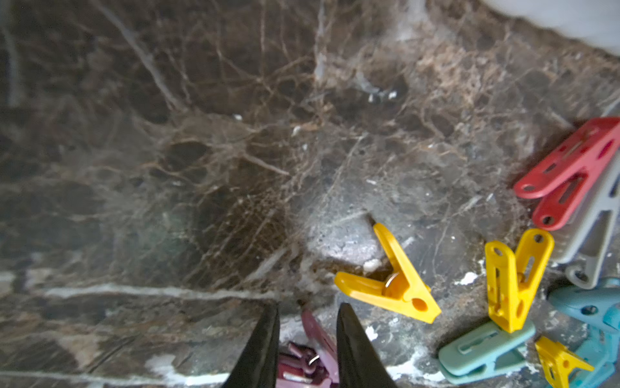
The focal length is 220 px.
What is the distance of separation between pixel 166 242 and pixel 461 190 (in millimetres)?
128

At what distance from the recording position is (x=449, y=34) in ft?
0.272

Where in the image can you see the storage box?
(570, 19)

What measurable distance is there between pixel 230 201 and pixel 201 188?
1.1 cm

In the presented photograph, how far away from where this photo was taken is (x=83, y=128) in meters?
0.065

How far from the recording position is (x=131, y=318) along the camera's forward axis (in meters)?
0.083

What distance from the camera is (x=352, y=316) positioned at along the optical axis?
8.6 centimetres

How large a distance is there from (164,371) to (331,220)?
0.093 metres

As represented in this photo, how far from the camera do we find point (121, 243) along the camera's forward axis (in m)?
0.075

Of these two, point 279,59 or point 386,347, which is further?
point 386,347

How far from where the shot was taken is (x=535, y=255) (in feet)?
0.378

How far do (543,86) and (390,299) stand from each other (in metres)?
0.115

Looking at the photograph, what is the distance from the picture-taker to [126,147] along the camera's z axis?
6.8cm

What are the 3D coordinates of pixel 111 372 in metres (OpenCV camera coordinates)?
(-0.078, 0.067, 0.087)

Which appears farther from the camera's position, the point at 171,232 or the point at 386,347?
the point at 386,347

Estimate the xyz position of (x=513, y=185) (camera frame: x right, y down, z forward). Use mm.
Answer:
(106, -4, 111)

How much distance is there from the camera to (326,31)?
73 millimetres

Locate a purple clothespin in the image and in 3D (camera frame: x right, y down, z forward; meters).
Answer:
(317, 339), at (0.005, 0.061, 0.097)
